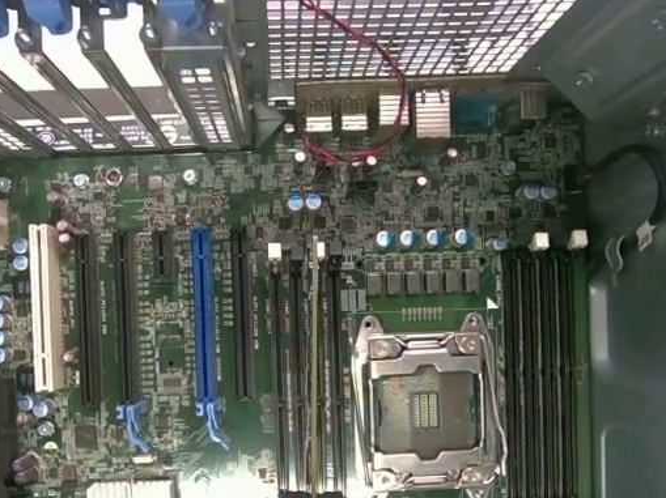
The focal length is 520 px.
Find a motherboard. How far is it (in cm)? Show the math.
Pixel: (241, 327)
Opposite edges: (3, 374), (588, 354)
Span in the image = √((588 − 3)² + (374 − 354)²) = 585 px
Actual span ≈ 31.6 cm
Distance = focal length × actual span ÷ span in the image = 520 × 31.6 ÷ 585 = 28.1 cm
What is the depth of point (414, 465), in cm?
27.4
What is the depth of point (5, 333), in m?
0.27
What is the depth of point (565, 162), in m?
0.28
